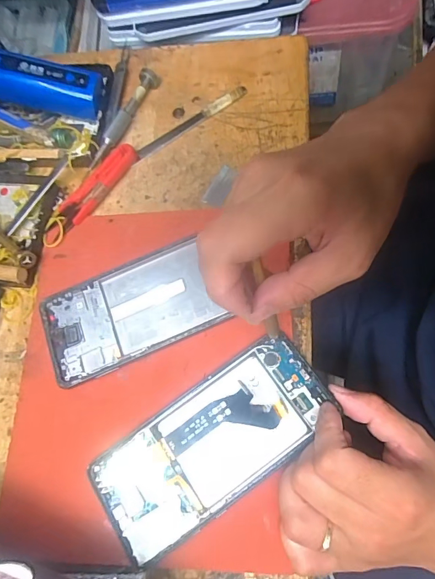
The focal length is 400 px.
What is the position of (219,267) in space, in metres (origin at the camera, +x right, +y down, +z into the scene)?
(0.002, -0.009, 0.175)

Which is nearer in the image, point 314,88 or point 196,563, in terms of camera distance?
point 196,563

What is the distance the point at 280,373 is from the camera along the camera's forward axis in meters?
0.267

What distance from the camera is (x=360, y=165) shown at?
19.2cm

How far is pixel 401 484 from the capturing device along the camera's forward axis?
205mm

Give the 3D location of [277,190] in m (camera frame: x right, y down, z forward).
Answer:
(0.027, -0.043, 0.175)

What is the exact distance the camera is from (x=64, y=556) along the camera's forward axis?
260 millimetres

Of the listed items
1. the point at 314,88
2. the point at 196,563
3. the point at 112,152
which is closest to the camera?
the point at 196,563

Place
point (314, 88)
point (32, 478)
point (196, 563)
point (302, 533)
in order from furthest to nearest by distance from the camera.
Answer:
point (314, 88), point (32, 478), point (196, 563), point (302, 533)

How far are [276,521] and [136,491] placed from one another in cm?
9.2

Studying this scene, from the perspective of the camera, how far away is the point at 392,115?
22.5 cm

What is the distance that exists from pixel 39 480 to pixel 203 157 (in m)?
0.280

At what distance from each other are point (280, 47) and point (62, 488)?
40.9 cm

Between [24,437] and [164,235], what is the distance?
0.181 m

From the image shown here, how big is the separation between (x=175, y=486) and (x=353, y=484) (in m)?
0.113

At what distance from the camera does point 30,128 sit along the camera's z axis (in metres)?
0.358

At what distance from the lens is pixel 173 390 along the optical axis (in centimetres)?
28.6

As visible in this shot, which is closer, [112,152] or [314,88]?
[112,152]

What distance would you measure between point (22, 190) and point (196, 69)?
0.192m

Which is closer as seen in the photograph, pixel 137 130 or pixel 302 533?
pixel 302 533

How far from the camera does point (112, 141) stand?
0.361 metres

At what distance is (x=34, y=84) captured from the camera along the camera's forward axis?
353mm

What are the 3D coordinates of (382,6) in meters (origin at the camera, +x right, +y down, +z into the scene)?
(0.174, -0.294, 0.413)
